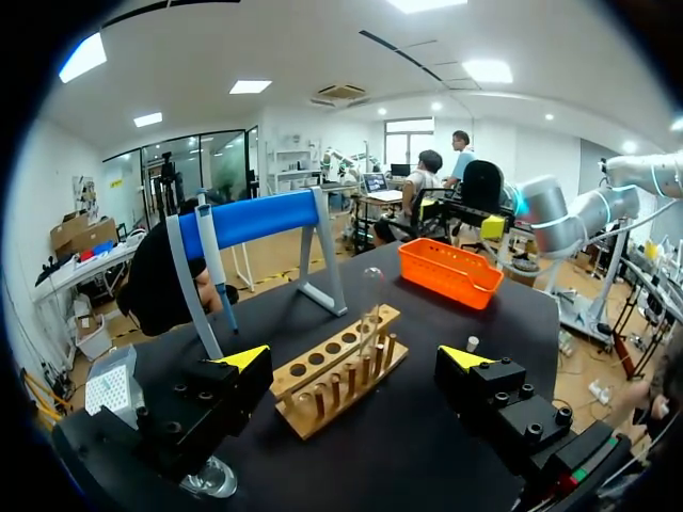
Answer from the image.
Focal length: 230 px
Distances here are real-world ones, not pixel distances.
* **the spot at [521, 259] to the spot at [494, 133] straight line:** 3.5m
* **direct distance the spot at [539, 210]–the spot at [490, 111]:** 4.6m
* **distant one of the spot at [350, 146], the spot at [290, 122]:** the spot at [350, 146]
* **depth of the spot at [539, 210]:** 0.3m
